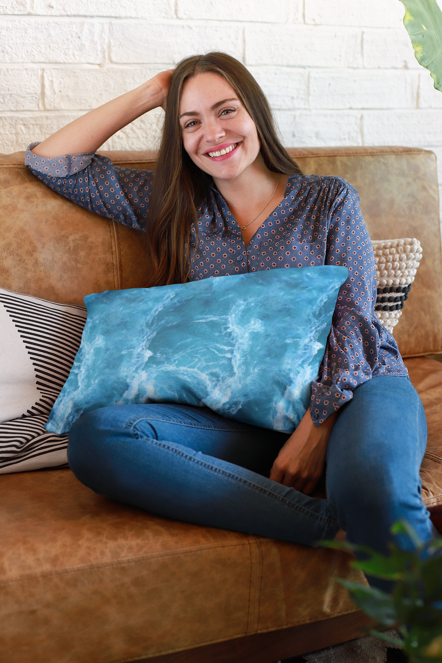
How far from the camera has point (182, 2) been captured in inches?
57.2

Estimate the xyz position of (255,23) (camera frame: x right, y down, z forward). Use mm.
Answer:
(101, -892, 1524)

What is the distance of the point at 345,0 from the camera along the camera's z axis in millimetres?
1579

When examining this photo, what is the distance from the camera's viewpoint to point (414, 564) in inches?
15.4

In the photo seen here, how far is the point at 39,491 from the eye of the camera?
90 centimetres

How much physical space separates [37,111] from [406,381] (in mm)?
1174

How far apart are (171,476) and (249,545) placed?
15 cm

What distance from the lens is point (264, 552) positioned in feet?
2.56

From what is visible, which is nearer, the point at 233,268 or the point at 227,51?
the point at 233,268

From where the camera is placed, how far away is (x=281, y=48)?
61.2 inches

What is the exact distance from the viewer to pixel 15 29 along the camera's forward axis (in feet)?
4.46

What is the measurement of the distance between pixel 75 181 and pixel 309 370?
0.69 meters

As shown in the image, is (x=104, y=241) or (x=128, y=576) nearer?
(x=128, y=576)

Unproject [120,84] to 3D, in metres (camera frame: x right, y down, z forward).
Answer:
(-0.28, -0.68, 1.46)

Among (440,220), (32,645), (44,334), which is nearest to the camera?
(32,645)

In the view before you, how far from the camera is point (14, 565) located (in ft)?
2.34

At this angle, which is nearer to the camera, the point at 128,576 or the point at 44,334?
the point at 128,576

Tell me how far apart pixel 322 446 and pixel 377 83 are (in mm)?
1270

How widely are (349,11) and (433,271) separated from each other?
2.75 ft

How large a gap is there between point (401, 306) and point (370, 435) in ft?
1.95

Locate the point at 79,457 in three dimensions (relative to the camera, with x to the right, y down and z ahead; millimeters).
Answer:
(-223, 198, 827)

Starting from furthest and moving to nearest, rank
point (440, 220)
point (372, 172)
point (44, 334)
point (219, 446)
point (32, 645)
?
point (440, 220) → point (372, 172) → point (44, 334) → point (219, 446) → point (32, 645)

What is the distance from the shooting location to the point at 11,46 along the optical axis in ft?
4.48
